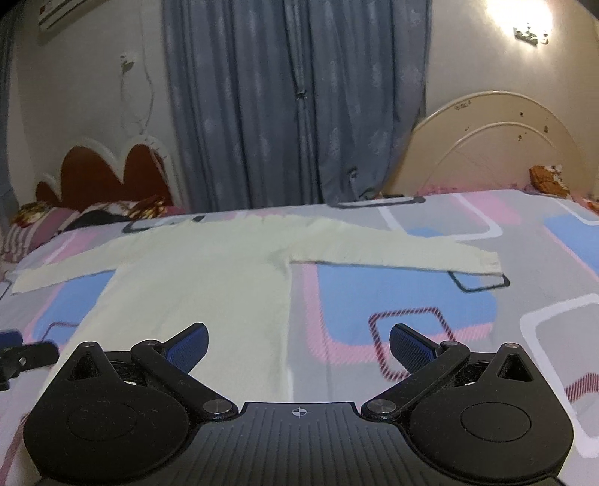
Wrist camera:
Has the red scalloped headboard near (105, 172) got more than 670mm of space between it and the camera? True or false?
True
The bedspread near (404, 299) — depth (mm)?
Approximately 363mm
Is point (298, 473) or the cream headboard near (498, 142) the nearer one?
Point (298, 473)
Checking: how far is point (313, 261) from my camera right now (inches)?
Approximately 18in
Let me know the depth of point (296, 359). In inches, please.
Approximately 12in
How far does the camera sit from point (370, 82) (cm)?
Approximately 112cm
